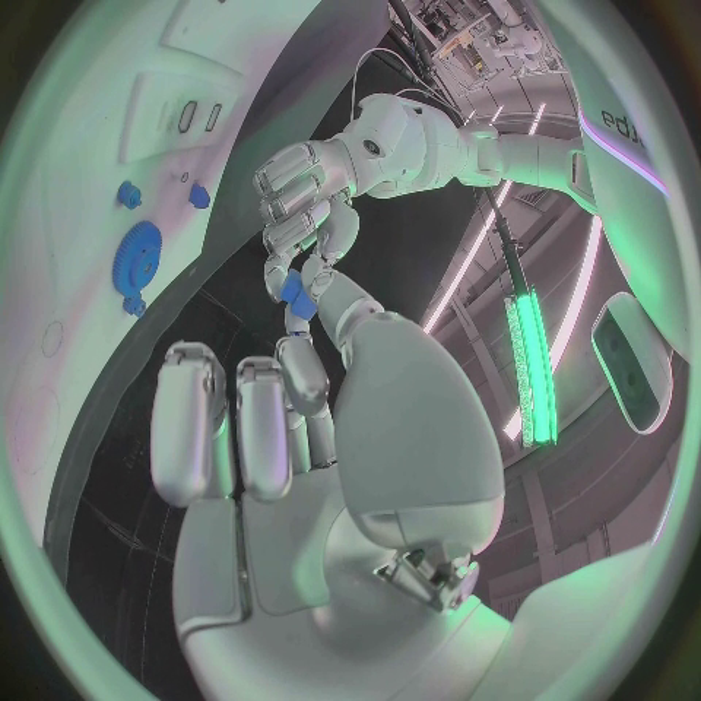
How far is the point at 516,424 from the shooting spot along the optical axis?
1.006 meters

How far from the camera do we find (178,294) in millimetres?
268

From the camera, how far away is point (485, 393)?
2.234 metres

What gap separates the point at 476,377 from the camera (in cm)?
233.5

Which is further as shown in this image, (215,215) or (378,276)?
(378,276)

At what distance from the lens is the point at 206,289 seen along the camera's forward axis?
2.411 feet

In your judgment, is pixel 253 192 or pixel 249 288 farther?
pixel 249 288

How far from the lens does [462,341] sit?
2.568 metres

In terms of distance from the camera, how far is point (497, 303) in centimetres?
224.1

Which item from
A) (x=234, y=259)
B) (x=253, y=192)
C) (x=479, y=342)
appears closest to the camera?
(x=253, y=192)

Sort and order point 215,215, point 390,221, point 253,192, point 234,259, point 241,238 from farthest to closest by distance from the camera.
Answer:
point 390,221, point 234,259, point 241,238, point 253,192, point 215,215

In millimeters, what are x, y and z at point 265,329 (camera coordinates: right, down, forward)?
(-375, -78, 892)

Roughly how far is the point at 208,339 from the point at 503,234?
3.786 feet

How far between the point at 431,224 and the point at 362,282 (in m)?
0.571

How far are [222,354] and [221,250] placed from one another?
1.558ft

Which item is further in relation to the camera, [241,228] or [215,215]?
[241,228]

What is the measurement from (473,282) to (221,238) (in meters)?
3.443

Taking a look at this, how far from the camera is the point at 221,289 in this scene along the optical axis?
2.539 ft

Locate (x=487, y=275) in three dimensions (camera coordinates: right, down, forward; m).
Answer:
(2.307, -0.962, 2.590)

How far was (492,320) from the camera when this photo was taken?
7.461ft

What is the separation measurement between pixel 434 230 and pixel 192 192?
4.346 feet

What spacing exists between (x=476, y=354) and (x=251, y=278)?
94.90 inches

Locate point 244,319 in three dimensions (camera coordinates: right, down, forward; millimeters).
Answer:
(-460, -114, 840)
